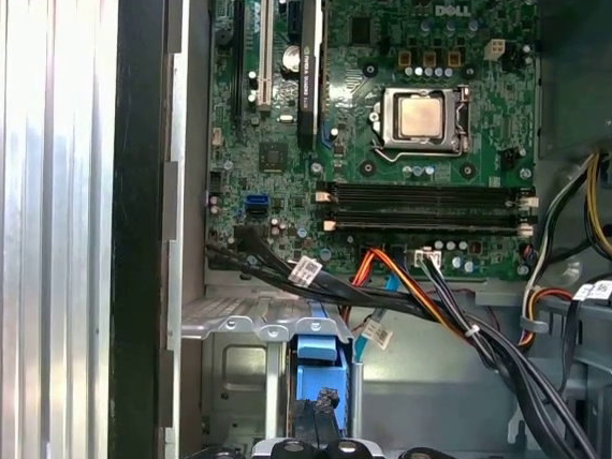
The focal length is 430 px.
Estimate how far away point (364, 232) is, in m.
0.314
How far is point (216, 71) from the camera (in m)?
0.320
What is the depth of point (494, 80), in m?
0.317
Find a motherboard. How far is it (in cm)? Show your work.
Location: (374, 110)
Edges: (210, 132), (535, 134)
Apparent span = √((535 − 210)² + (134 − 132)²) = 325 px
True span ≈ 24.5 cm
Distance = focal length × true span / apparent span = 430 × 24.5 / 325 = 32.4 cm
